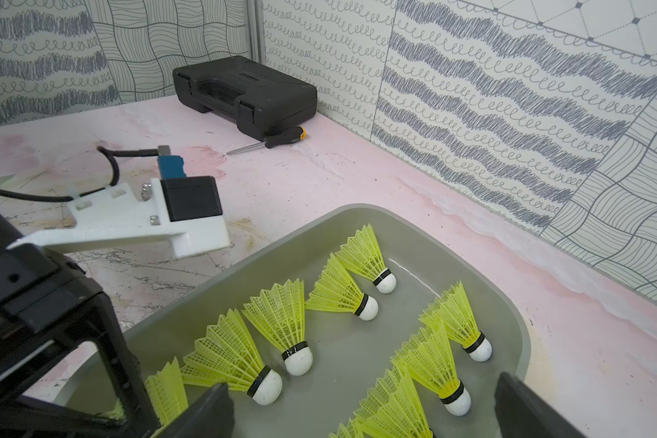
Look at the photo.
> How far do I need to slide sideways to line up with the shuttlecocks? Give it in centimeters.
7.9 cm left
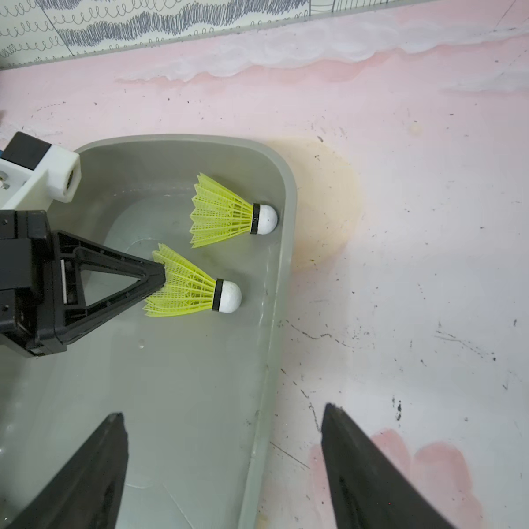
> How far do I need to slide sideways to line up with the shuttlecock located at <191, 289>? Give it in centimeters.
2.6 cm left
